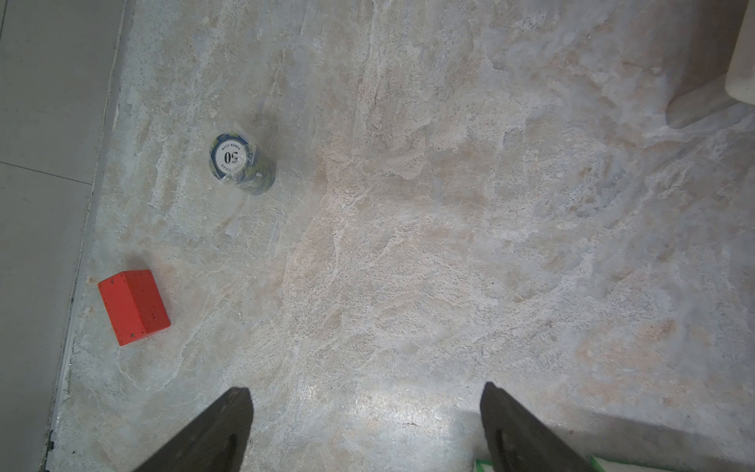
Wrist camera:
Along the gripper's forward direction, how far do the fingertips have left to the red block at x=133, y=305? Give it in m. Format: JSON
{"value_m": 0.124}
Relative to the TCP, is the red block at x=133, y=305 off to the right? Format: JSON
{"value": false}
